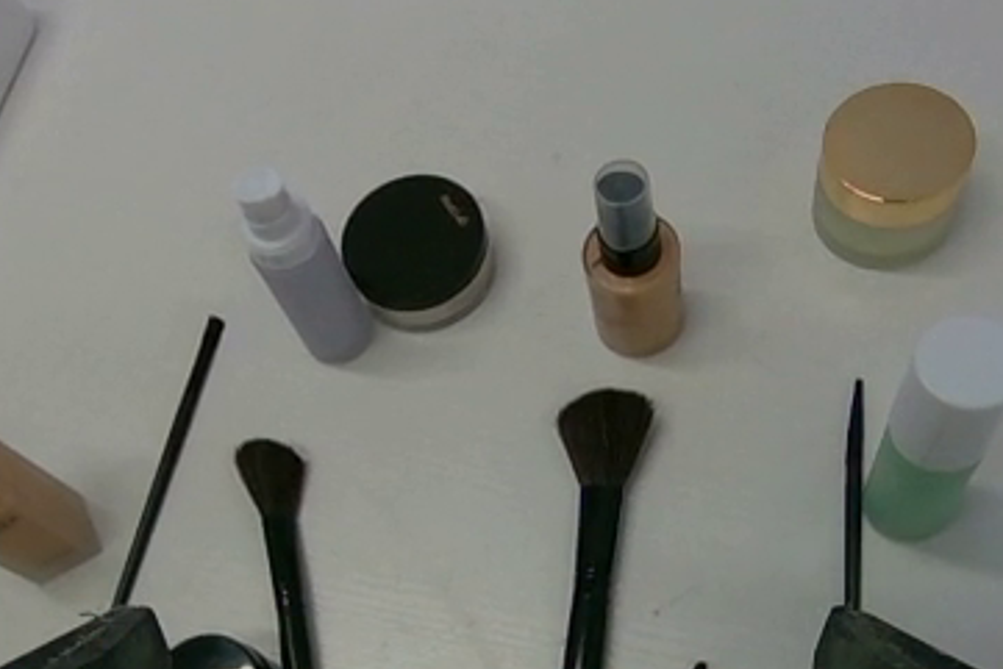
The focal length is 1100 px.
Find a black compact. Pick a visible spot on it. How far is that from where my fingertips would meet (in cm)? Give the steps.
Where the fingertips would meet: pixel (482, 632), depth ≈ 14.9 cm
Black compact: pixel (423, 251), depth ≈ 45.3 cm
Forward = object depth − fingertip depth = 45.3 − 14.9 = 30.4 cm
Right of the fingertips ≈ -2.4 cm
Down from the fingertips ≈ -11.5 cm
Distance = √(forward² + right² + down²) = √(30.4² + (-2.4)² + (-11.5)²) = 32.6 cm
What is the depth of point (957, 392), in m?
0.296
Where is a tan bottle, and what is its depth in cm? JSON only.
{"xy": [629, 276], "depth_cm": 39.8}
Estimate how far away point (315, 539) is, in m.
0.443
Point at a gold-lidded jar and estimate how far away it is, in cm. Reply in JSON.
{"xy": [896, 173], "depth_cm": 40.2}
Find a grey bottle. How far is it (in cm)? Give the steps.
Position in the image: (298, 270)
Edge pixels: (270, 287), (335, 245)
Span in the image = √((335 − 270)² + (287 − 245)²) = 77 px
Real span ≈ 2.9 cm
Distance = focal length × real span / span in the image = 1100 × 2.9 / 77 = 41.4 cm
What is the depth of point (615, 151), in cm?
48.2
